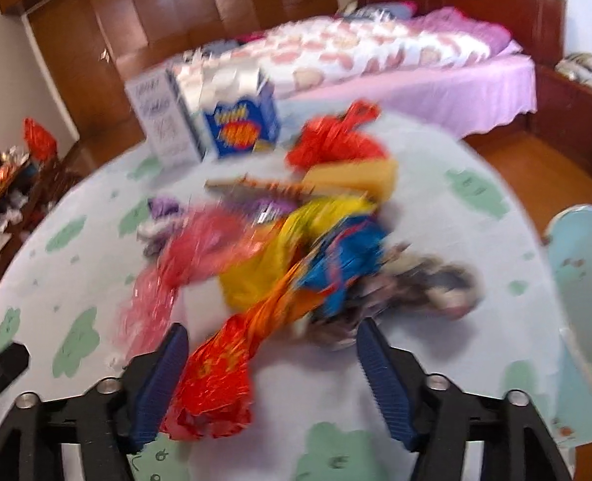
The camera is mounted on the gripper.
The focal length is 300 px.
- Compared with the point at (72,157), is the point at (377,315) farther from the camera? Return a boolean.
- false
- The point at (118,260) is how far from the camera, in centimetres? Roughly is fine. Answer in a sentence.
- The camera is 25 cm from the point at (118,260).
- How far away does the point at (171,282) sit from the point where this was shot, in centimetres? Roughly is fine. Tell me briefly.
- Roughly 15 cm.
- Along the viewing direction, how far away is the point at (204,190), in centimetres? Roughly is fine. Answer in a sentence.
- The point at (204,190) sits about 30 cm away.
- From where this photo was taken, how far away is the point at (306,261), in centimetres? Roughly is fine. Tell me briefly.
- Roughly 14 cm.
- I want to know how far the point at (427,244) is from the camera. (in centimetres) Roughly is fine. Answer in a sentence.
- The point at (427,244) sits about 19 cm away.
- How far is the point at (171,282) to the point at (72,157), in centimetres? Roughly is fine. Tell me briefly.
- Looks like 366 cm.
